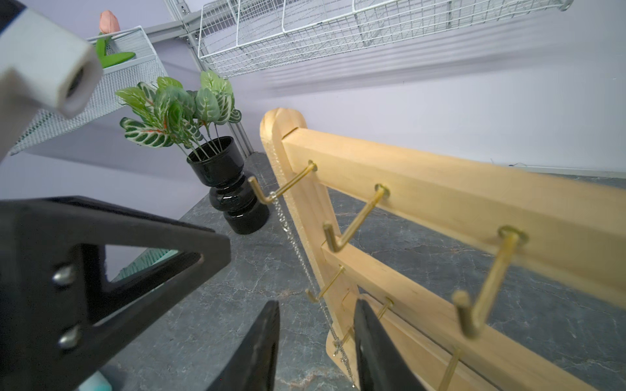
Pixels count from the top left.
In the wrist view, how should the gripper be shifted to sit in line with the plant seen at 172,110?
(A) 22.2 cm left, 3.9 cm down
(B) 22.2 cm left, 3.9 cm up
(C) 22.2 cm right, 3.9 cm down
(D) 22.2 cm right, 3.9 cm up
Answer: B
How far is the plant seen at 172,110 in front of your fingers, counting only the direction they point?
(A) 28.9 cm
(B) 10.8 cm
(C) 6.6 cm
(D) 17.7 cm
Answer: A
